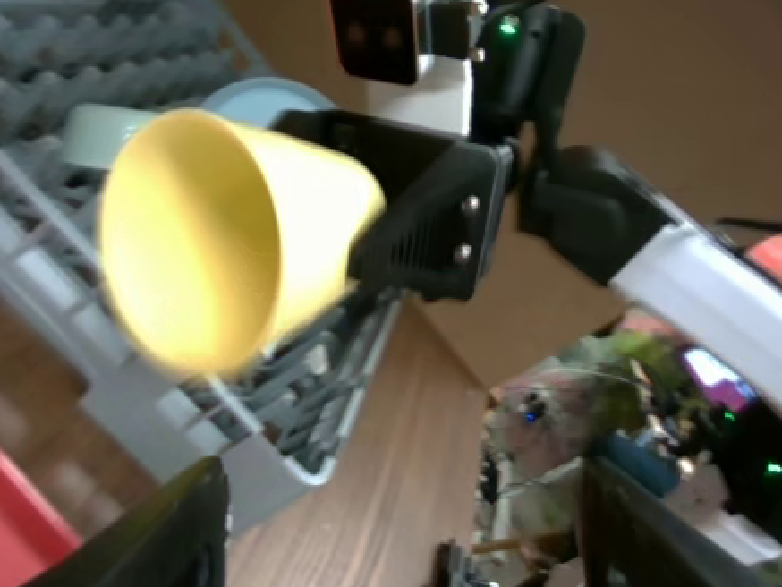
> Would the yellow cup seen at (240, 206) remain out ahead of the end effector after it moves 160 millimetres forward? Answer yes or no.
no
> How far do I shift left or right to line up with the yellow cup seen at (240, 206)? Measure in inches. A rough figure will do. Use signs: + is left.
2
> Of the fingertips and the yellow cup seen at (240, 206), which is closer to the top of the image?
the yellow cup seen at (240, 206)
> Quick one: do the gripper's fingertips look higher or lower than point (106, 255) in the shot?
lower
